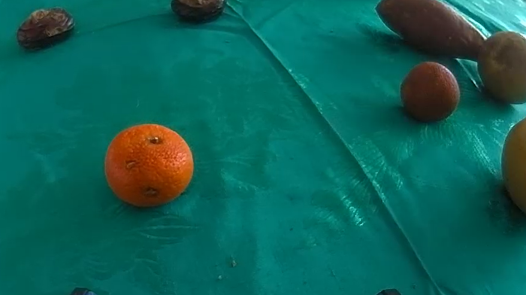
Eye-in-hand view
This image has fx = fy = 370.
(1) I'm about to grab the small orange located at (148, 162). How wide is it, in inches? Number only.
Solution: 1.3
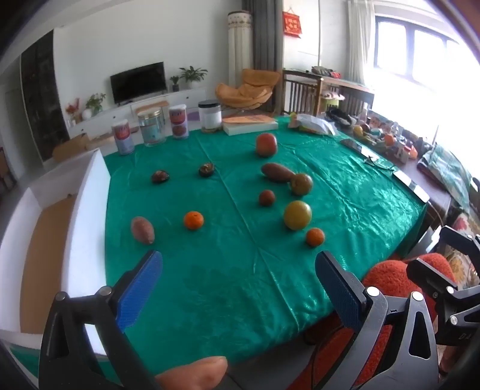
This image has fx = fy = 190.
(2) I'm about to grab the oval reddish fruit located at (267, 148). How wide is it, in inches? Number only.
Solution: 2.2
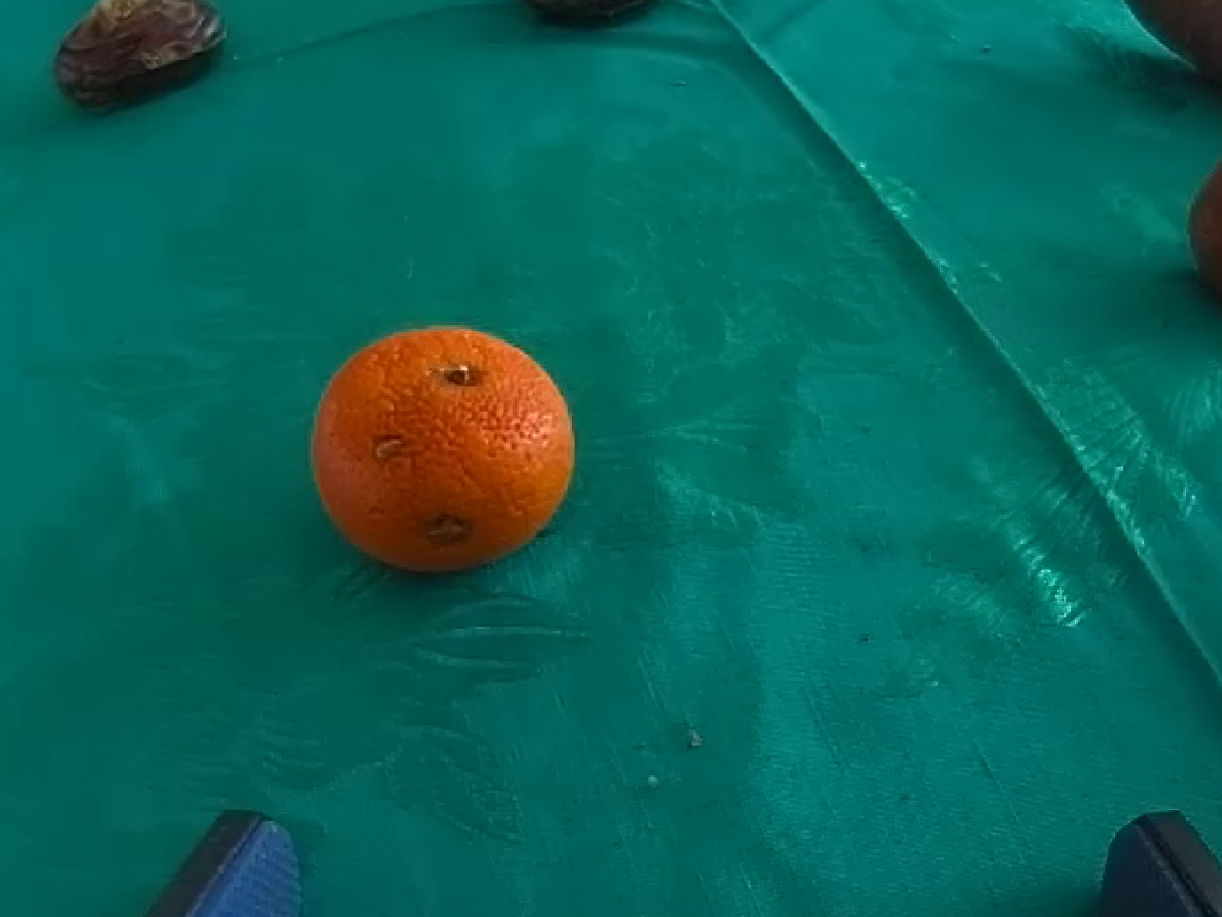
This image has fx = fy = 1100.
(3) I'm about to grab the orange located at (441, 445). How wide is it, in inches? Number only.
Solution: 1.3
